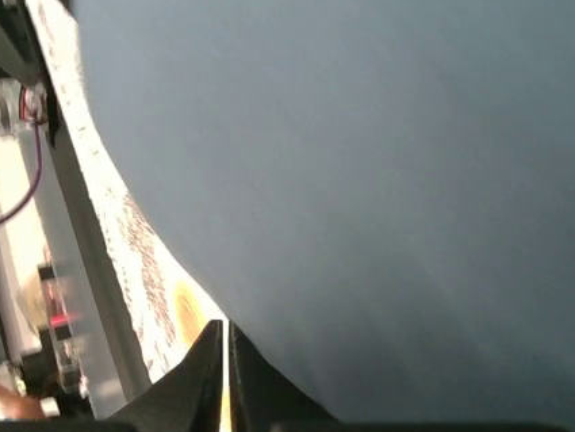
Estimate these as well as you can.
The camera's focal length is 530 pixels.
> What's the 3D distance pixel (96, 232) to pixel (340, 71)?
Close to 29.8 cm.
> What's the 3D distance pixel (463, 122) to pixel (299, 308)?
Close to 6.3 cm.
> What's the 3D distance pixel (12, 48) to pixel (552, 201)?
Close to 15.9 cm.
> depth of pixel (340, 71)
Pixel (340, 71) sits about 9.5 cm away.
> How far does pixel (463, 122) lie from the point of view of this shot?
7.5 cm, roughly.
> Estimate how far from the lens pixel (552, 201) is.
Around 6.6 cm.
